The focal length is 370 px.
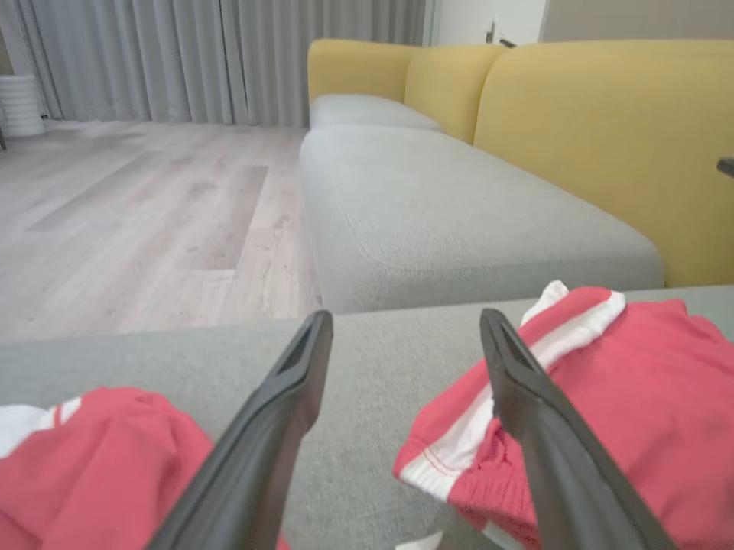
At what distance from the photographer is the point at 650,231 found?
0.67 metres

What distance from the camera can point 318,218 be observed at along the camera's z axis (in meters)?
0.84

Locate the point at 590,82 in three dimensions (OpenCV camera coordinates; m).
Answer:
(0.525, -0.456, 0.836)

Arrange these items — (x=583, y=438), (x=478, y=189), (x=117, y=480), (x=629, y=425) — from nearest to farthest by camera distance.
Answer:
(x=583, y=438)
(x=117, y=480)
(x=629, y=425)
(x=478, y=189)

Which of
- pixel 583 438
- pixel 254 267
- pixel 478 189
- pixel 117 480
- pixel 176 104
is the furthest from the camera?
pixel 176 104

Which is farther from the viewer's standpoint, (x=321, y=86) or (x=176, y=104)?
(x=176, y=104)

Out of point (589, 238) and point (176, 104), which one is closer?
point (589, 238)

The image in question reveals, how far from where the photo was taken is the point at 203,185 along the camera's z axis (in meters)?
1.80

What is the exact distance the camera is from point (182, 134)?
276.6 cm

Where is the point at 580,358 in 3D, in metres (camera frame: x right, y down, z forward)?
(0.151, 0.059, 0.247)

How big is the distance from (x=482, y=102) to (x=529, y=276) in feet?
3.65

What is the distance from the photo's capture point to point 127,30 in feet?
9.40

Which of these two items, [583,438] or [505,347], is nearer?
[583,438]

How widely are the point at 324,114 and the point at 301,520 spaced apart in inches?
72.10

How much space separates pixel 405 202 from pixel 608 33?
1.12 meters

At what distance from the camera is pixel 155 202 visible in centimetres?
159.5

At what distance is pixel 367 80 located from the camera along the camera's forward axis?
97.15 inches

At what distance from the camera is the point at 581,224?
613 millimetres

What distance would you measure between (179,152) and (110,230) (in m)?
1.14

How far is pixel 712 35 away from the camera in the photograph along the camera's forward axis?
0.82 metres

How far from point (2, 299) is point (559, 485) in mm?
1306

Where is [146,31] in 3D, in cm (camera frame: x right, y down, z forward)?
(-160.6, -178.2, 288.6)

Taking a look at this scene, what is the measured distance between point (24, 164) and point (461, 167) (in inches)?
88.95
